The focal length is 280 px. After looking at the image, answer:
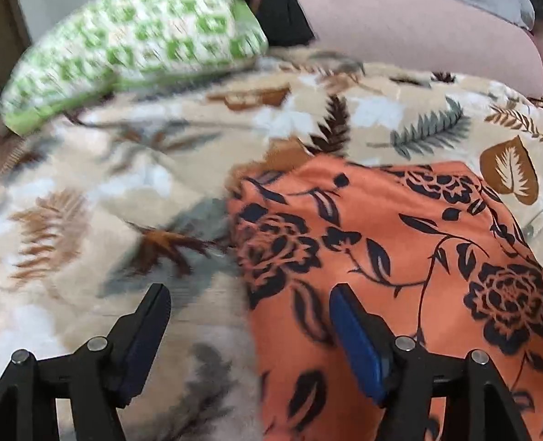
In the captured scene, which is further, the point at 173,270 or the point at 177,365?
the point at 173,270

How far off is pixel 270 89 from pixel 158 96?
0.587ft

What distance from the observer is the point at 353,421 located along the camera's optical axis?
3.63 inches

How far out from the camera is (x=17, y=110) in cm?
31.8

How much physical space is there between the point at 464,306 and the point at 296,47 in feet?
1.595

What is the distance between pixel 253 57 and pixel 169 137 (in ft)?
0.610

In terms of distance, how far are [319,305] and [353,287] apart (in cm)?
2.1

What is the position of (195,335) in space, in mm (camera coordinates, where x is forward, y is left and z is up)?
(171, 49, -77)

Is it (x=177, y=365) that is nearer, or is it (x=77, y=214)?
(x=177, y=365)

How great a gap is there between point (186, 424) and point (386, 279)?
0.469 ft

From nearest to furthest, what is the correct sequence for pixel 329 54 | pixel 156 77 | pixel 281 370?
1. pixel 281 370
2. pixel 156 77
3. pixel 329 54

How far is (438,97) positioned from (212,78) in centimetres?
38.7

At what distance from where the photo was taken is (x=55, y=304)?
0.548ft

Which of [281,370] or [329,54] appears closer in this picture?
[281,370]

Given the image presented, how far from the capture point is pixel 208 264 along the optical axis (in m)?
0.206

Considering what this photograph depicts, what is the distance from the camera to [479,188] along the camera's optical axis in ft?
0.606

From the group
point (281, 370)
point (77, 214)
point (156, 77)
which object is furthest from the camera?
point (156, 77)

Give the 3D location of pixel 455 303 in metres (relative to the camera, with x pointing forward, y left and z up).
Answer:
(0.126, -0.102, -0.045)

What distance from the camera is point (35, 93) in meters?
0.311

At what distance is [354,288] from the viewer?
0.135 meters

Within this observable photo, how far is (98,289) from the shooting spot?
7.37 inches

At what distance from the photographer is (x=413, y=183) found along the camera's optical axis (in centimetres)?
19.6

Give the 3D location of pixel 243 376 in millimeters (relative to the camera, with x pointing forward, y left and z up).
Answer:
(155, 16, -97)
